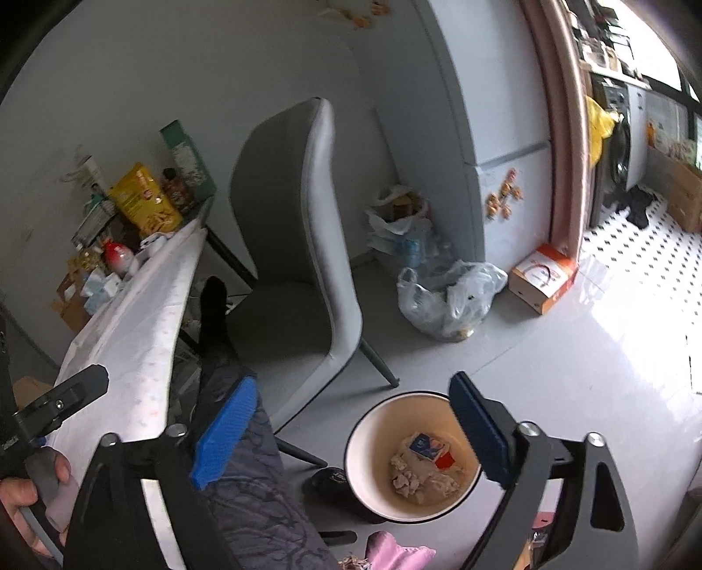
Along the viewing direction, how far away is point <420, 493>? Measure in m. Estimated at 0.490 meters.
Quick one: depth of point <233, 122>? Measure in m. 0.793 meters or so.
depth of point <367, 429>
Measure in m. The camera is 0.472 meters from point <367, 429>.
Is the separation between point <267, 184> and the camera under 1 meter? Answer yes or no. yes
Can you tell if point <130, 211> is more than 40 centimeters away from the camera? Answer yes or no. yes
